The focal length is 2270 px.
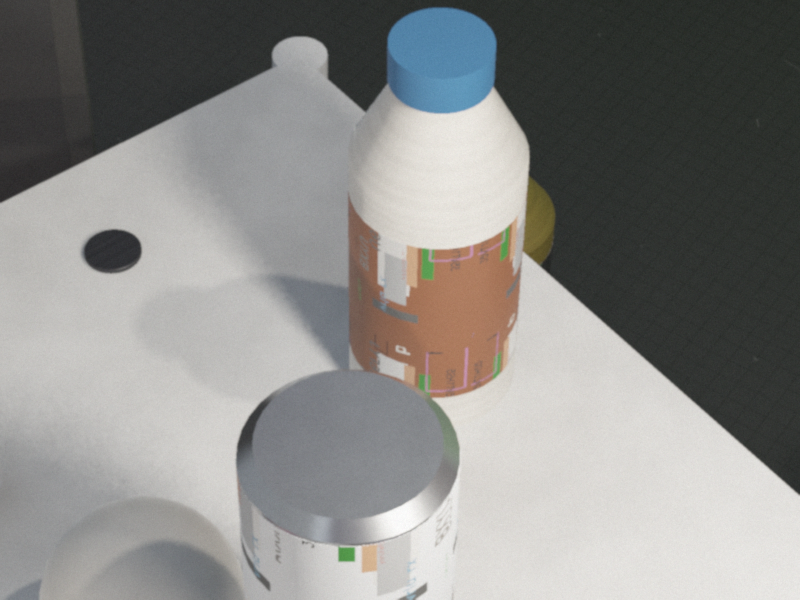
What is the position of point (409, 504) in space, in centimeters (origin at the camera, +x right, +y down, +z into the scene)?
(0.2, 4.7, 52.2)

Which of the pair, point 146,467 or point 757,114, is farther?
point 757,114

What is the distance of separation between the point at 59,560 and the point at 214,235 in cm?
17.9

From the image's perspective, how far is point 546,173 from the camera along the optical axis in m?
1.26

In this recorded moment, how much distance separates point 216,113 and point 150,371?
0.402 ft

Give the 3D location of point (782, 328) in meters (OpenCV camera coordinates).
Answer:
(0.199, 0.015, 1.183)

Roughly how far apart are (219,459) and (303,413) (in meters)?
0.17

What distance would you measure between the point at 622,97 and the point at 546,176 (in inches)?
3.17

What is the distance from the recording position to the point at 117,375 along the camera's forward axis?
724 millimetres

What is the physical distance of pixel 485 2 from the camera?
1360 mm

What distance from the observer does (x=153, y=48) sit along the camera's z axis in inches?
52.30

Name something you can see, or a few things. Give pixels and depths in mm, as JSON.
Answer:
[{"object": "bottle", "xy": [438, 218], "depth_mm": 642}]

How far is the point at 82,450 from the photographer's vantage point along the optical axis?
0.70m

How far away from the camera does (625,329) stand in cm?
118.2

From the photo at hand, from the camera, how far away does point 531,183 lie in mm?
1089

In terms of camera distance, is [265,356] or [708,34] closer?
[265,356]

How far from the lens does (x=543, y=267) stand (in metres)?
1.10

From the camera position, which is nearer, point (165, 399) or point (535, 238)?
point (165, 399)
